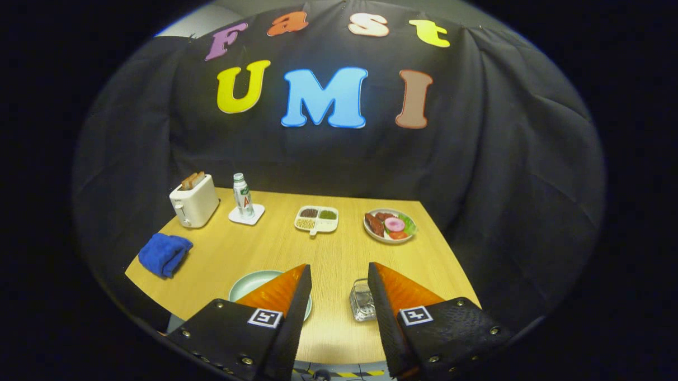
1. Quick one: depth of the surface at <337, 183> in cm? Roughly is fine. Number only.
85
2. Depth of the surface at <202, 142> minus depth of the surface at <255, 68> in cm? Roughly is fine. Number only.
18
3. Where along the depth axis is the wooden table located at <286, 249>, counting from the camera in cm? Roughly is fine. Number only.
53
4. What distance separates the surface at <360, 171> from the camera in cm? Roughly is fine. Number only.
82
